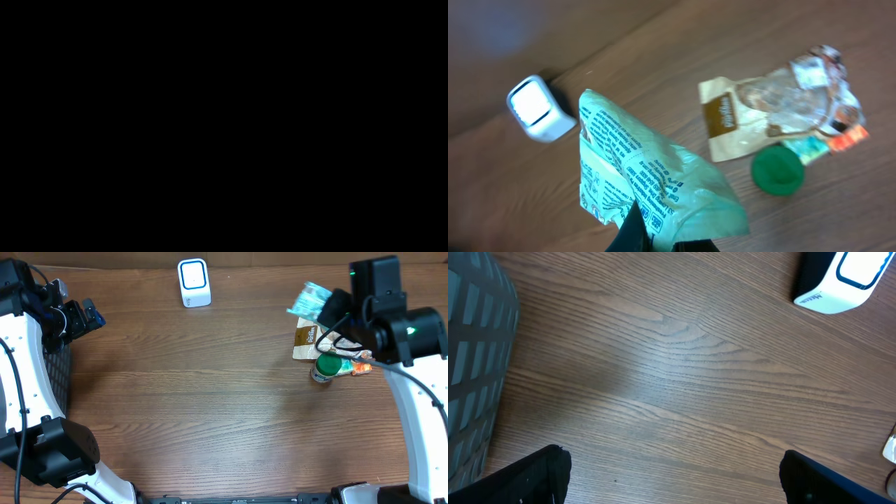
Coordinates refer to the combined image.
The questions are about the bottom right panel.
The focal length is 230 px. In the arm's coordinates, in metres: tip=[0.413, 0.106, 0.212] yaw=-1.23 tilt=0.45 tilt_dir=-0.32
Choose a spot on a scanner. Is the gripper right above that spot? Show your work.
Scanner: at (843, 280)
Going straight down, the gripper lands at: (625, 386)
Error right in the image ≈ 0.283 m
Error up in the image ≈ 0.147 m
Image right, in the arm's axes = (cos(yaw), sin(yaw)) = (cos(-1.23), sin(-1.23)) = (0.334, -0.942)
Image up, in the arm's axes = (-sin(yaw), cos(yaw)) = (0.942, 0.334)
Move = error right × image right + error up × image up = 0.283 × (0.334, -0.942) + 0.147 × (0.942, 0.334) = (0.233, -0.217) m
Goal = tip + move = (0.413, 0.106) + (0.233, -0.217) = (0.646, -0.111) m
Distance to move = √(0.233² + (-0.217)²) = 0.318 m
Lined up (within 0.02 m)? 0.318 ≥ 0.02, so no
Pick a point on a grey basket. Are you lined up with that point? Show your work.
Grey basket: at (476, 357)
Going straight down, the gripper lands at: (625, 386)
Error right in the image ≈ -0.112 m
Error up in the image ≈ 0.040 m
Image right, in the arm's axes = (cos(yaw), sin(yaw)) = (cos(-1.23), sin(-1.23)) = (0.334, -0.942)
Image up, in the arm's axes = (-sin(yaw), cos(yaw)) = (0.942, 0.334)
Move = error right × image right + error up × image up = -0.112 × (0.334, -0.942) + 0.040 × (0.942, 0.334) = (0.000, 0.119) m
Goal = tip + move = (0.413, 0.106) + (0.000, 0.119) = (0.413, 0.225) m
Distance to move = √(0.000² + 0.119²) = 0.119 m
Lined up (within 0.02 m)? 0.119 ≥ 0.02, so no
